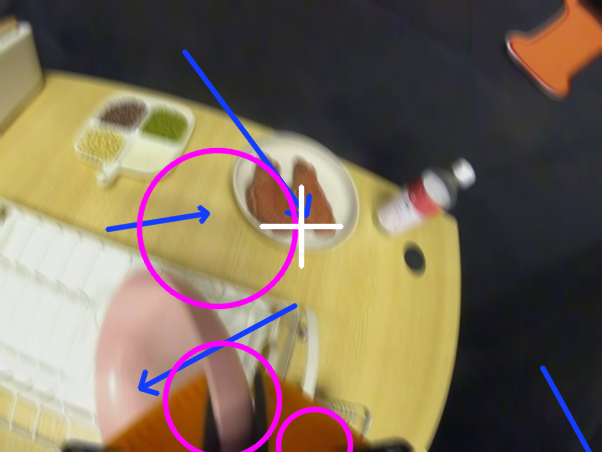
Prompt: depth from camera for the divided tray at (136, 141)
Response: 371 millimetres

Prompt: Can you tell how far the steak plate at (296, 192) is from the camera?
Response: 433 millimetres

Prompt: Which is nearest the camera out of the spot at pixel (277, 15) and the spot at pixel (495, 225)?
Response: the spot at pixel (277, 15)

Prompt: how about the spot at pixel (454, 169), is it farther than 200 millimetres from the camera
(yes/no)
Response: yes

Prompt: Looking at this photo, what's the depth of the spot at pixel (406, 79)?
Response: 414 millimetres

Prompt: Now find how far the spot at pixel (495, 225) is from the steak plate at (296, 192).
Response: 524 millimetres

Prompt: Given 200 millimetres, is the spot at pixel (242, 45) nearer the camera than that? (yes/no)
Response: no

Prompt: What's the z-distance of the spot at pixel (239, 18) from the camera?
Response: 361 millimetres

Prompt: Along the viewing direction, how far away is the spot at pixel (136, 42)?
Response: 402 millimetres

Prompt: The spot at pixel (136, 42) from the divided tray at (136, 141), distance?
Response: 248 millimetres

